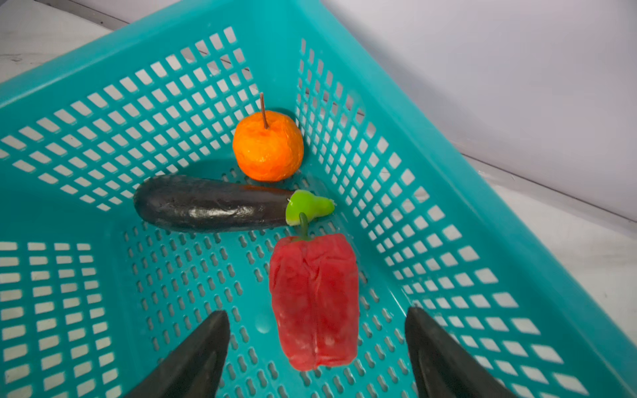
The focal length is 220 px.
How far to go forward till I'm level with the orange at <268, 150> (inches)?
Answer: 4.3in.
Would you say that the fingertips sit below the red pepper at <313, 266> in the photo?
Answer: Yep.
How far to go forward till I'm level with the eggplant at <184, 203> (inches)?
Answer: 3.4in.
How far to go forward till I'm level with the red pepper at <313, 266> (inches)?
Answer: 1.5in.
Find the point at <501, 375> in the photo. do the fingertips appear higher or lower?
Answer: Higher.
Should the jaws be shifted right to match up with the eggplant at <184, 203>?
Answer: Nope.
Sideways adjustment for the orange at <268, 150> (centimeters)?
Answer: 3.3cm left.
